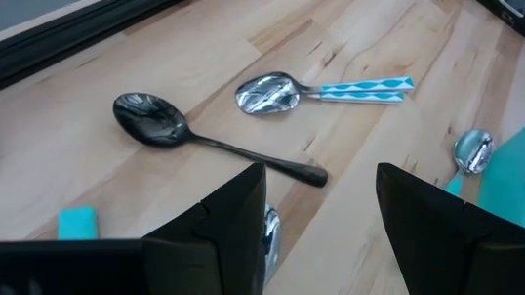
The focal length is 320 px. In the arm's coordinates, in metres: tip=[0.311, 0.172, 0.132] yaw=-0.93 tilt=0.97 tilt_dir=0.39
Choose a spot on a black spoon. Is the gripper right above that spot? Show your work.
Black spoon: pixel (163, 123)
Where the gripper would land: (242, 251)
Gap right in the image ≈ -0.068 m
Gap up in the image ≈ 0.078 m
Image right, in the arm's axes = (cos(yaw), sin(yaw)) = (cos(-0.93), sin(-0.93)) = (0.598, -0.802)
Image up, in the arm's axes = (-sin(yaw), cos(yaw)) = (0.802, 0.598)
Move = gap right * image right + gap up * image up = -0.068 * (0.598, -0.802) + 0.078 * (0.802, 0.598) = (0.022, 0.101) m
Goal = tip + move = (0.311, 0.172) + (0.022, 0.101) = (0.333, 0.273) m
Distance to move = sqrt(0.022^2 + 0.101^2) = 0.103 m
Lined up (within 0.02 m)? 0.103 >= 0.02, so no
